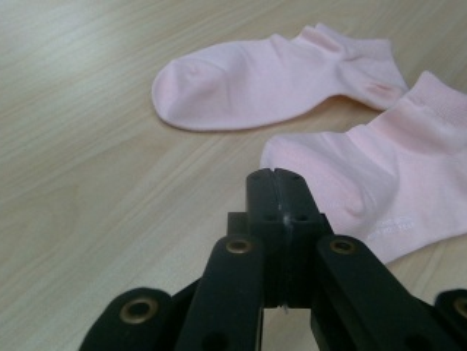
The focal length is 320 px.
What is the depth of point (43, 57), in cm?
21.9
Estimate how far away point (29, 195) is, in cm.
16.8
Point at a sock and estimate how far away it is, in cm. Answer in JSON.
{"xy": [421, 179], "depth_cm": 18.3}
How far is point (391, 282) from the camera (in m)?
0.060
